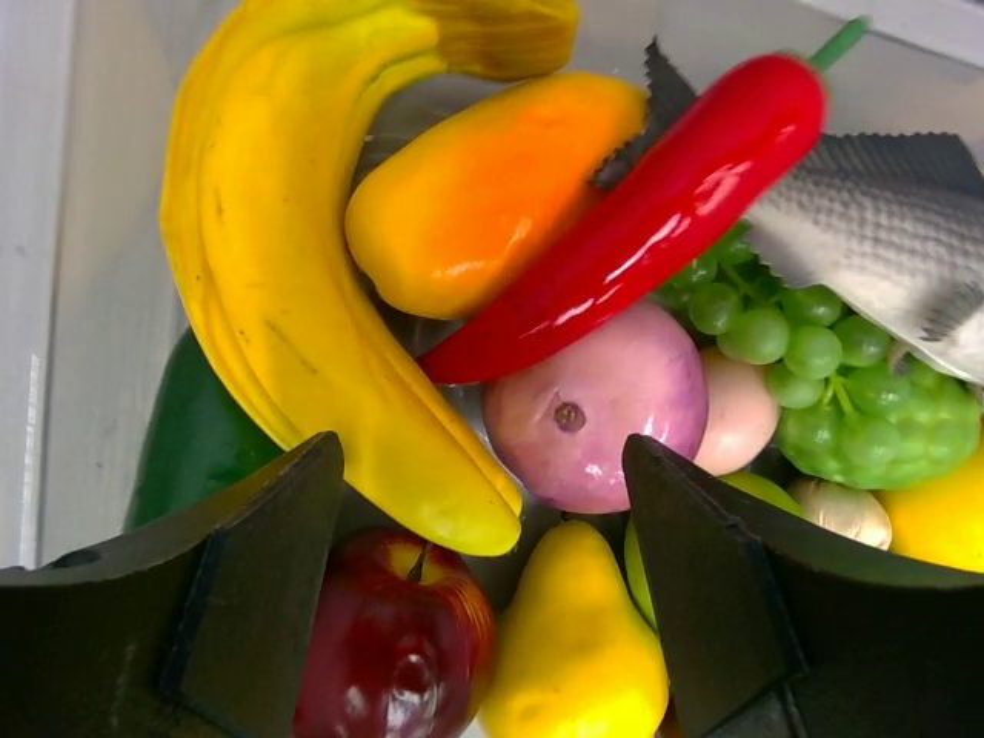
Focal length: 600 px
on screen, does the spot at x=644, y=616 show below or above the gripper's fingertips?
In the camera image, the spot at x=644, y=616 is below the gripper's fingertips.
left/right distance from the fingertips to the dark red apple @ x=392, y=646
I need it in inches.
About 1.1 in to the left.
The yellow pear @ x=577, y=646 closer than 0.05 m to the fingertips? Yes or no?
no
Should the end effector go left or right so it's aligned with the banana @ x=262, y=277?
Going by the photo, left.
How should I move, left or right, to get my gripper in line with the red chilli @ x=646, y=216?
I'm going with right.
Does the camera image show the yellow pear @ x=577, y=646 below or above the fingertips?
In the camera image, the yellow pear @ x=577, y=646 is below the fingertips.
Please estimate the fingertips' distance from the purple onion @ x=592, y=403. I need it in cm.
Looks like 5.4 cm.
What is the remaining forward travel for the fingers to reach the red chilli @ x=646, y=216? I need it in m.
About 0.057 m.
